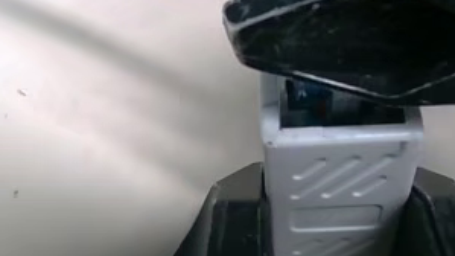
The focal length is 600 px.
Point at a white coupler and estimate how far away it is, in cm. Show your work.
Pixel: (338, 218)
Endpoints: (265, 175), (413, 175)
Apparent size = 413 - 265 = 148 px
Real size ≈ 2.0 cm
Depth = focal length · real size / apparent size = 600 · 2.0 / 148 = 8.1 cm
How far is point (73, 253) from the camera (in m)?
0.101
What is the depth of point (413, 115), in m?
0.075
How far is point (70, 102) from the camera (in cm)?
12.0
